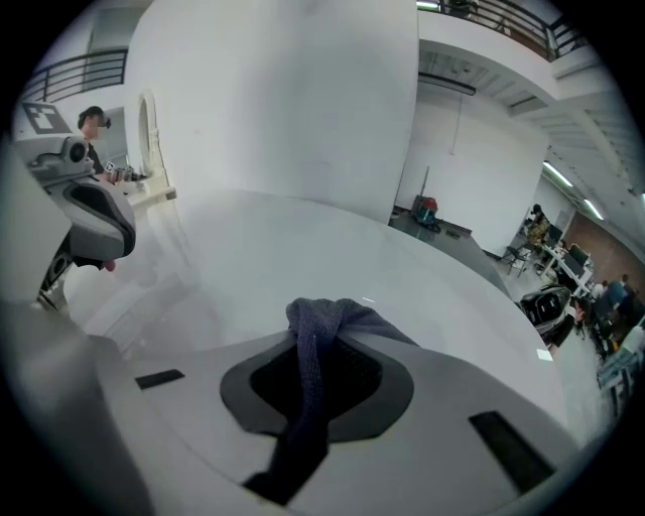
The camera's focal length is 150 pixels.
**Question:** If I'm looking through this camera, how far away is the spot at pixel (232, 183)? In m, please.
**Answer:** 0.51 meters

**Question:** Which lies at the greater depth: the spot at pixel (345, 117) or the spot at pixel (323, 144)?
**Answer:** The spot at pixel (323, 144)

**Question:** Can you tell me which is farther away, the spot at pixel (227, 230) or the spot at pixel (267, 218)?
**Answer:** The spot at pixel (267, 218)

**Question:** Estimate depth: the spot at pixel (368, 294). In m, please.
**Answer:** 0.17 meters

